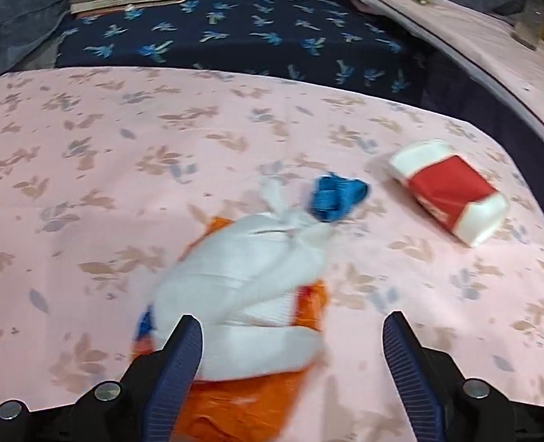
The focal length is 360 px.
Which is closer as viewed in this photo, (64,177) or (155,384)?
(155,384)

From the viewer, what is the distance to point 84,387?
15.1cm

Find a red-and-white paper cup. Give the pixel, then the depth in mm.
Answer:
(451, 191), 240 mm

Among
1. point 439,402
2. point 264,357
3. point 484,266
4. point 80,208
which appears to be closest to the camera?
point 439,402

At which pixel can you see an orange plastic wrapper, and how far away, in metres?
(242,408), 0.140 metres

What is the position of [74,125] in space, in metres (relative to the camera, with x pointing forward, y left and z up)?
(0.282, 0.178, 0.085)

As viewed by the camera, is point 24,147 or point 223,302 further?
point 24,147

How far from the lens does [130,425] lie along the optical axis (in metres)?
0.07

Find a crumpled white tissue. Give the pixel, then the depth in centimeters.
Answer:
[250, 294], 15.8 centimeters

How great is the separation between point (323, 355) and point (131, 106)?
10.50 inches

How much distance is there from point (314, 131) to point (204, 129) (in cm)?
9.7

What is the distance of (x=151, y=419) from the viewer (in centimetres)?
6.9

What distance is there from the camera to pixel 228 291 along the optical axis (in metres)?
0.15

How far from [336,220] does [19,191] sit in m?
0.24

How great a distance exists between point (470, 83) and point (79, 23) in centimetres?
76.5

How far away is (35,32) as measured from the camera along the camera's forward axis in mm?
595

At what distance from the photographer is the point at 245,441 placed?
0.13 metres

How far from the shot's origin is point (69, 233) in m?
0.21

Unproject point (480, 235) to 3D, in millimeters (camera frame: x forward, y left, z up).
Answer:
(241, -158, -11)

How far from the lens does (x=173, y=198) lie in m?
0.24
